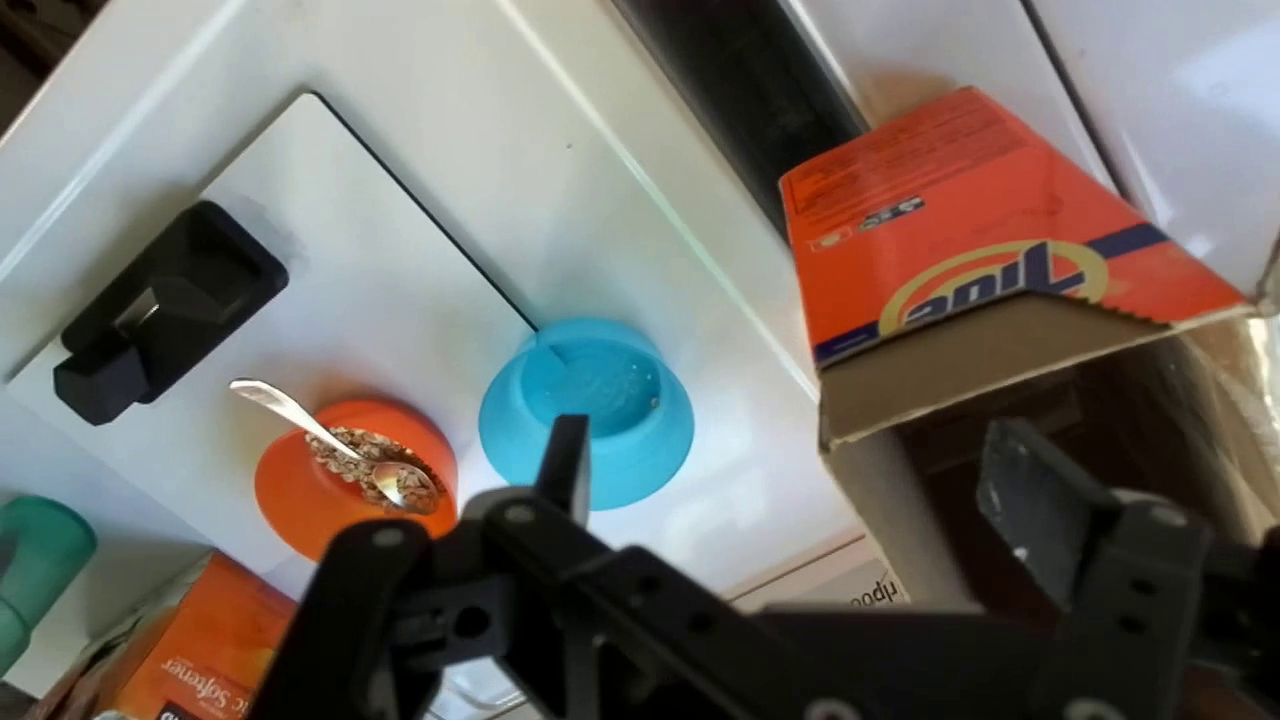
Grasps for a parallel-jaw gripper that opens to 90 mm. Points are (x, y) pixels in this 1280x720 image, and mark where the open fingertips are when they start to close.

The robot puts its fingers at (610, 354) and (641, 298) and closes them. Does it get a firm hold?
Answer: Yes

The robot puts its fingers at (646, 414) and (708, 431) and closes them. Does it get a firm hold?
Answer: Yes

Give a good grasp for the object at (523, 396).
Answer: [[581, 348], [601, 300]]

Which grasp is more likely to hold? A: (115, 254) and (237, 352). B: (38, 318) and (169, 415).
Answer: A

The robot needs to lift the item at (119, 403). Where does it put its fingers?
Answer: [[117, 248], [240, 352]]

